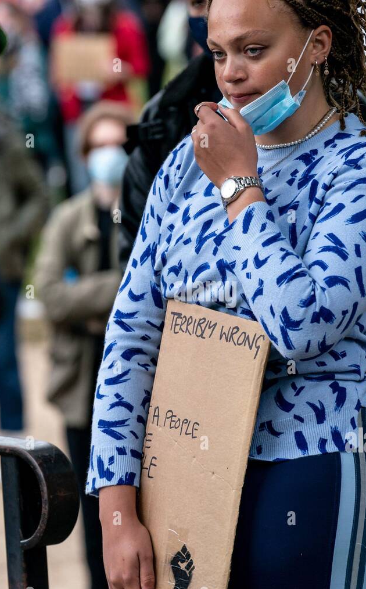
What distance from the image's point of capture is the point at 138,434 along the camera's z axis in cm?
440

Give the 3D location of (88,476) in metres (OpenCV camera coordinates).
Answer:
(-0.18, 0.34, 4.38)

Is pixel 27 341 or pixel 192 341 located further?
pixel 27 341

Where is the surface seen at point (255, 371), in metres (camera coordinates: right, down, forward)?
(0.12, 0.13, 3.97)

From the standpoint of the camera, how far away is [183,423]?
4.22 meters

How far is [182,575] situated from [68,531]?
596 millimetres

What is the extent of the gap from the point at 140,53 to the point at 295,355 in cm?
1702

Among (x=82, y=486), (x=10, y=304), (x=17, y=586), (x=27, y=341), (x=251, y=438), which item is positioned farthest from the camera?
(x=27, y=341)

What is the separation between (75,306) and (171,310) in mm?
5330

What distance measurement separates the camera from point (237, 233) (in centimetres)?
396

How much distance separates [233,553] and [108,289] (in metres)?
5.34

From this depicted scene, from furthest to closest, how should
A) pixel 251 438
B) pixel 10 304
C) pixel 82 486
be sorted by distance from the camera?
pixel 10 304 > pixel 82 486 > pixel 251 438

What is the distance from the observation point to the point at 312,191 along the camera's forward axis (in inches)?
161

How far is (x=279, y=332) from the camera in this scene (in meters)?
3.83

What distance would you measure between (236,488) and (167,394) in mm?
367

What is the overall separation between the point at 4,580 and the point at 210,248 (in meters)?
7.51

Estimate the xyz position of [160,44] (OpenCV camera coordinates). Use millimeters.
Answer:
(-249, -2716, 25362)

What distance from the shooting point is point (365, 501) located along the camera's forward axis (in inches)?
158

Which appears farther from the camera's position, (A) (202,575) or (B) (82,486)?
(B) (82,486)

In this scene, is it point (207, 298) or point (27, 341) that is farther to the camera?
point (27, 341)

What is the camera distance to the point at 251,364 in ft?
13.1

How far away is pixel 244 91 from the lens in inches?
163

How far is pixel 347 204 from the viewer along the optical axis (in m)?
3.93
